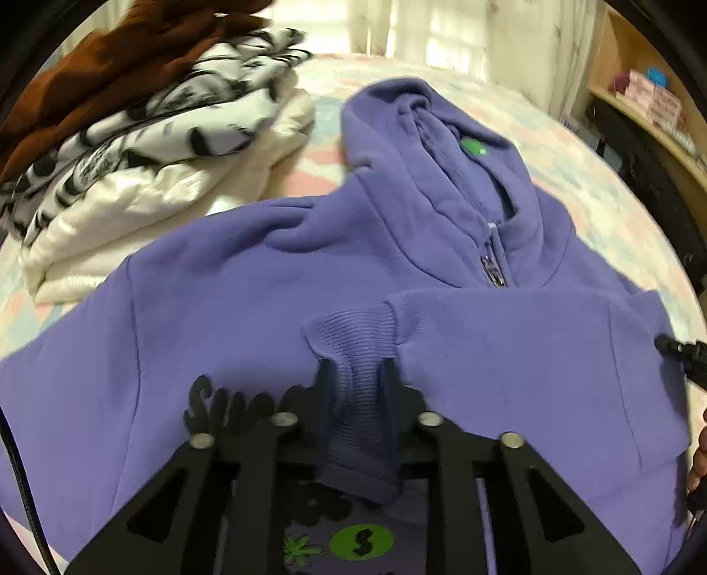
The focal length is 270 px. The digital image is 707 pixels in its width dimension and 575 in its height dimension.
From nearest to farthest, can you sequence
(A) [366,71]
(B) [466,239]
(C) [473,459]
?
(C) [473,459]
(B) [466,239]
(A) [366,71]

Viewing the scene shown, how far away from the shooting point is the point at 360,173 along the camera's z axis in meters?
0.15

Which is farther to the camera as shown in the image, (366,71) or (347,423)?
(366,71)

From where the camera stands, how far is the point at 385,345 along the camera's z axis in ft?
0.43

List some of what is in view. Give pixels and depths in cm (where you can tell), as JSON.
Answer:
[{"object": "ribbed sleeve cuff", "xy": [353, 327], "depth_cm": 13.3}, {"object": "purple zip hoodie", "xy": [221, 288], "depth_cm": 13.5}, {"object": "black printed lettering", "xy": [220, 402], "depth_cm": 10.9}, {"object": "wooden shelf", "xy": [688, 161]}]

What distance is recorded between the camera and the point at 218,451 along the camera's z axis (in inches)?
2.48

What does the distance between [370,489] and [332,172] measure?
243 millimetres

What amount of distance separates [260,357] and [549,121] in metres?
0.90

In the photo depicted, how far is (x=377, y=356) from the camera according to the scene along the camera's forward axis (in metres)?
0.13

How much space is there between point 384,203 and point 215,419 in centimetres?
14.7

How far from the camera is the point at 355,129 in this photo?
19.8cm

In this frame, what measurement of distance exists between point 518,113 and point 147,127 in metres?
0.72

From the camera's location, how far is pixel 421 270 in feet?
0.53

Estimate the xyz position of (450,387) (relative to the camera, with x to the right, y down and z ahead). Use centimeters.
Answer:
(4.8, 4.2, 12.1)

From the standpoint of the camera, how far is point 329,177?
0.751 ft

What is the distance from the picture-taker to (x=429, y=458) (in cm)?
6.4

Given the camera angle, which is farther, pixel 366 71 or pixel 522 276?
pixel 366 71

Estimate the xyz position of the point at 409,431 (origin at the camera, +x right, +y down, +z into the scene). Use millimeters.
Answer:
(17, 39, 74)
